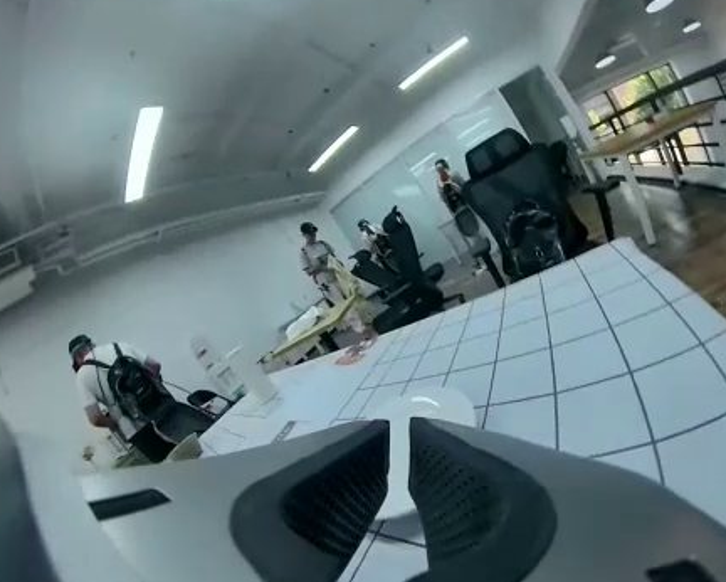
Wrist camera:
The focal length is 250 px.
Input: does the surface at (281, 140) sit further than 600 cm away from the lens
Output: no
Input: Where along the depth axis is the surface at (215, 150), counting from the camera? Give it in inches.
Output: 144.5 in
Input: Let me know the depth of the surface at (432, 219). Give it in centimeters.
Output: 478.0 cm
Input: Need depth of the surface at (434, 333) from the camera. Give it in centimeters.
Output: 45.3 cm
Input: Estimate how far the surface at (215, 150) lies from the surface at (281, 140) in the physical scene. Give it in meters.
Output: 1.321 m
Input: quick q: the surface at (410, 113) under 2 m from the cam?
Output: no
